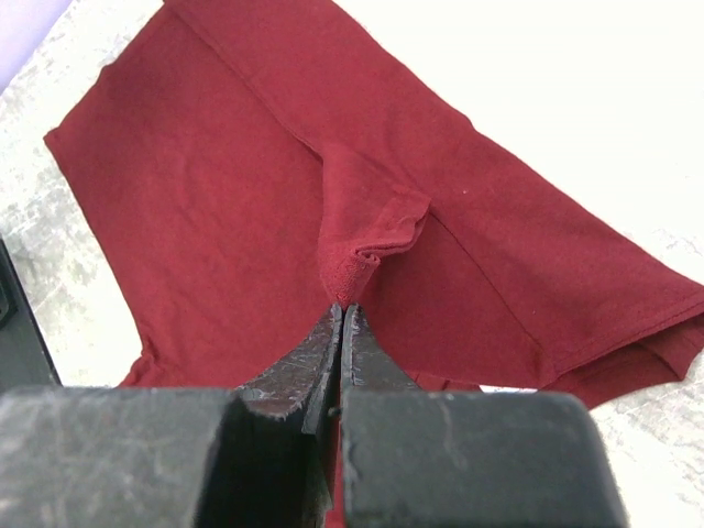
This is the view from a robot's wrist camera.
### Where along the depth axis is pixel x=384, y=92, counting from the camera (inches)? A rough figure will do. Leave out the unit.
14

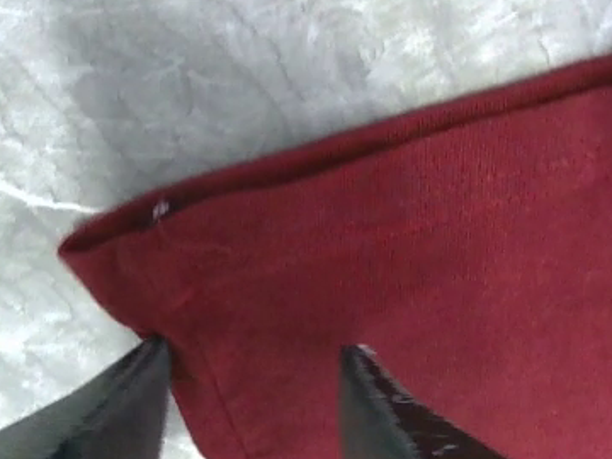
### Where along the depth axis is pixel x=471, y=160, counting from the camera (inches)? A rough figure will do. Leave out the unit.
5

